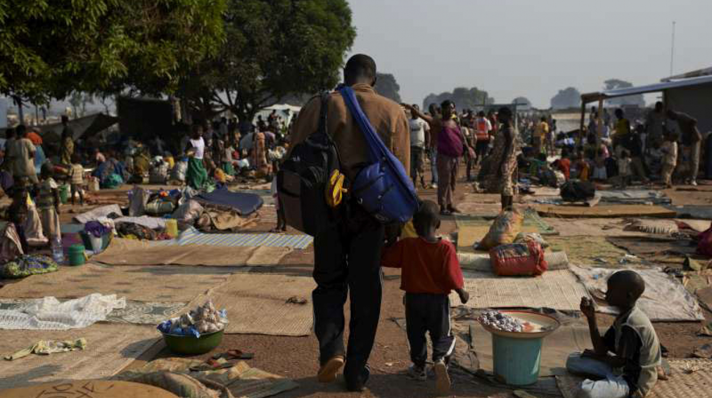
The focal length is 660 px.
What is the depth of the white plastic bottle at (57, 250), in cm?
817.2
